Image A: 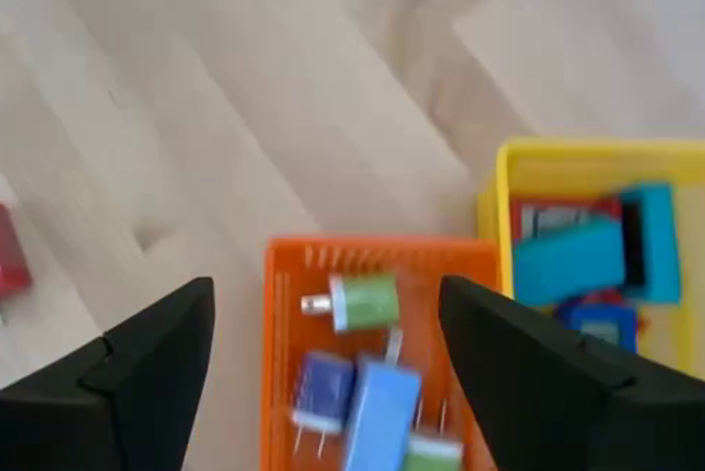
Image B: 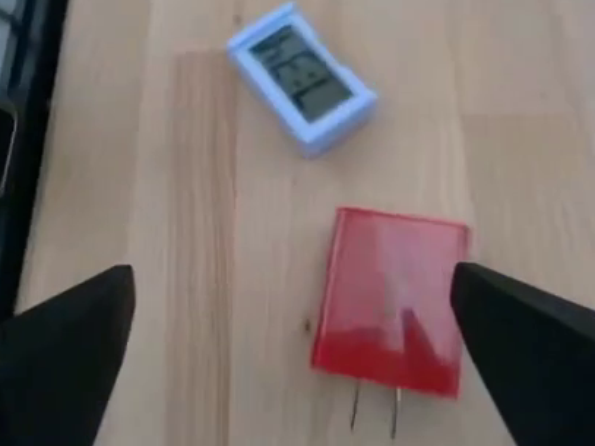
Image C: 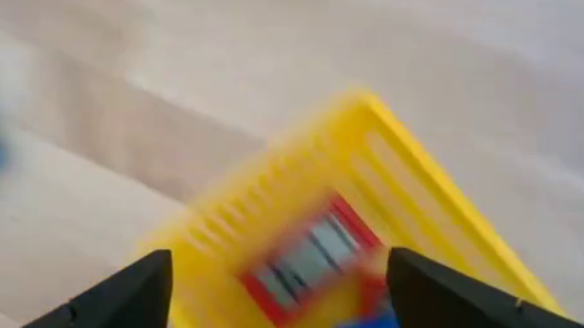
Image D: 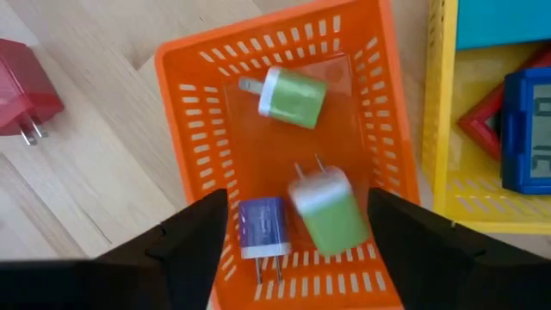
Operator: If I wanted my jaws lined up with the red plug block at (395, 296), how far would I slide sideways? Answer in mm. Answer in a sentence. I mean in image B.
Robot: The off-center distance of the red plug block at (395, 296) from the gripper centerline is 35 mm to the right.
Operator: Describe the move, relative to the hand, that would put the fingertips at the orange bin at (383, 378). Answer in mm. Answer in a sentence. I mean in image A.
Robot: In gripper coordinates, the offset from the fingertips to the orange bin at (383, 378) is 34 mm to the right, 92 mm down and 83 mm forward.
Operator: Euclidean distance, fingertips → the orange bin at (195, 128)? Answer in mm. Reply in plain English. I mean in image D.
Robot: Distance from the fingertips to the orange bin at (195, 128): 81 mm.
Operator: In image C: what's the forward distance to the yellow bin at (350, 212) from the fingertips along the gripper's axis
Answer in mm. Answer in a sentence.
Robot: Along the tool axis, the yellow bin at (350, 212) sits beyond the tool tip by 91 mm.
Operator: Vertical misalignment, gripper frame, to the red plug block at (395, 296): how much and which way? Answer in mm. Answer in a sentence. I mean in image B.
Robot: In the gripper's frame, the red plug block at (395, 296) sits relative to its pointing line, up or down, at 25 mm down.
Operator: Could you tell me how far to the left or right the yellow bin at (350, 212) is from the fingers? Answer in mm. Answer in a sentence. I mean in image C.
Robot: With respect to the gripper tips, the lateral displacement of the yellow bin at (350, 212) is 40 mm to the right.
